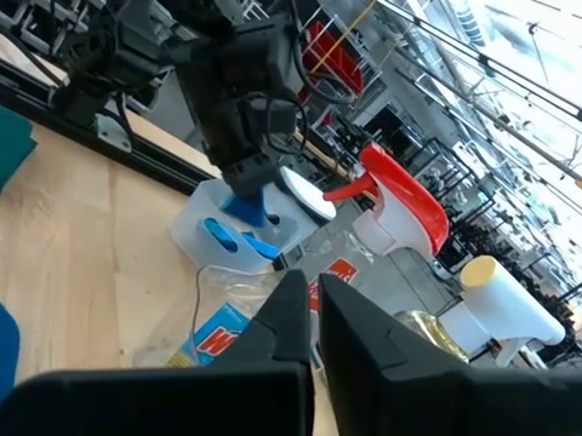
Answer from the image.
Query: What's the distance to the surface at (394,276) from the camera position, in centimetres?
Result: ~492.4 centimetres
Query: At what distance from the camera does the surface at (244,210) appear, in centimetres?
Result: ~53.2 centimetres
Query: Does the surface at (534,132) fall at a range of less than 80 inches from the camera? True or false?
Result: false
